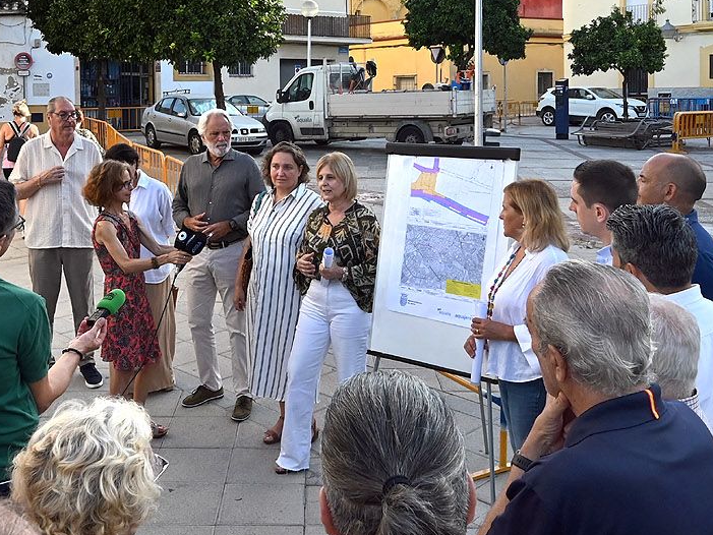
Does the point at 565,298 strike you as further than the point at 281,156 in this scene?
No

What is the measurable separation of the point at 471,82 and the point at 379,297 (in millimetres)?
34393

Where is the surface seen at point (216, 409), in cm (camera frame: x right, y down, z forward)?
(-84, 85, 638)

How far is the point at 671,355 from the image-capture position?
98.7 inches

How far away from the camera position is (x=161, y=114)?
2612 centimetres

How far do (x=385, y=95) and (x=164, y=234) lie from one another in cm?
2002

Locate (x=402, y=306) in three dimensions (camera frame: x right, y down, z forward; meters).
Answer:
(0.23, 0.18, 4.98)

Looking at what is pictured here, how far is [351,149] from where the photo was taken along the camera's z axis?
27.1 meters

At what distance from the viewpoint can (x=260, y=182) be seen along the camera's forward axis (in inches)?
245

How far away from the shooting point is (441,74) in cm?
4552

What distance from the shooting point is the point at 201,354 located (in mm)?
6439

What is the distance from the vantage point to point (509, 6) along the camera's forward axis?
3578 centimetres

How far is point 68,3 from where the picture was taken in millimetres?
25663

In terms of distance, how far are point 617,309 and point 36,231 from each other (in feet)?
16.9

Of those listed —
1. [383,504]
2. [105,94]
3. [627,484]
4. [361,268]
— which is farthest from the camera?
[105,94]

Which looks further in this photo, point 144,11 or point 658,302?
point 144,11

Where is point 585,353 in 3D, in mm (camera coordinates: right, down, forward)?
(479, 178, 2115)

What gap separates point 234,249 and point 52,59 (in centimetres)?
3481

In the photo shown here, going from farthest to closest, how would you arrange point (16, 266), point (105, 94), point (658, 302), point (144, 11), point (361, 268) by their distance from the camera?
point (105, 94) > point (144, 11) > point (16, 266) > point (361, 268) > point (658, 302)

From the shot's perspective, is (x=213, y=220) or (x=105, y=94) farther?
(x=105, y=94)

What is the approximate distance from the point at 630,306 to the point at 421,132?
2301 centimetres

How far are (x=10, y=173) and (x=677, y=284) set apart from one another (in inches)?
299

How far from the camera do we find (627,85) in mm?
37450
